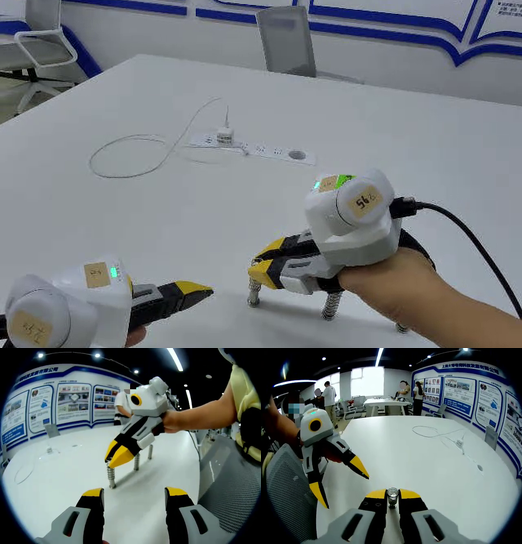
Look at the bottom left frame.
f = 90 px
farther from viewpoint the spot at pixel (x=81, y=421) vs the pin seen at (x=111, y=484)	the spot at pixel (x=81, y=421)
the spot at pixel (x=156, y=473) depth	25 cm
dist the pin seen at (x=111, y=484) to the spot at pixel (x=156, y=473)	14 cm
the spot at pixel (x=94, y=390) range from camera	177 cm
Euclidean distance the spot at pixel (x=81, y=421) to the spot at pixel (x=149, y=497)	230 cm
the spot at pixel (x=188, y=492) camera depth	17 cm
